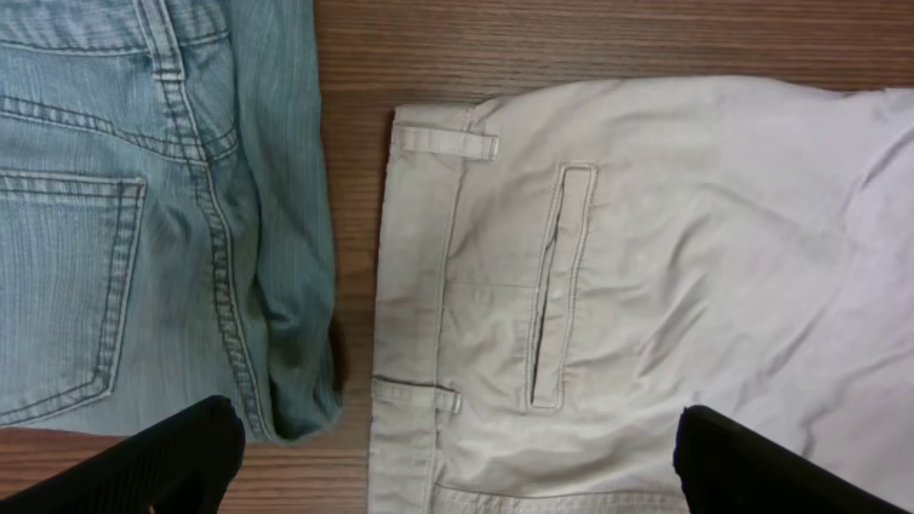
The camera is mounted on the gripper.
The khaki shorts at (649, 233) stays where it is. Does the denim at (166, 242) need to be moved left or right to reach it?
right
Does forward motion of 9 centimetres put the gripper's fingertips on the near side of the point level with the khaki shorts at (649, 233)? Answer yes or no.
yes
